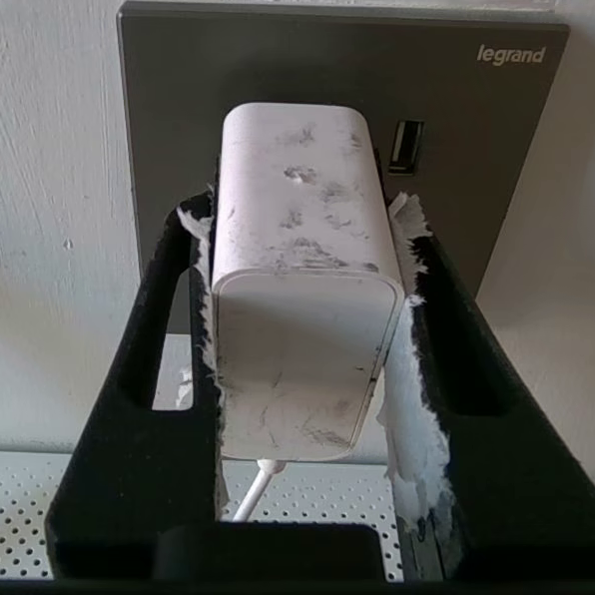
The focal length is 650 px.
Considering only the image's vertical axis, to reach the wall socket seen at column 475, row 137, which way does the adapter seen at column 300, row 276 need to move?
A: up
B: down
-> A
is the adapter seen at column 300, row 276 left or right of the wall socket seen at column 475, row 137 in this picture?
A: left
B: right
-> A
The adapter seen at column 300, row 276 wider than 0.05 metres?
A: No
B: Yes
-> A
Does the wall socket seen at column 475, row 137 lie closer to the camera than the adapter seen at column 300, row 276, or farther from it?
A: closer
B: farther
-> B
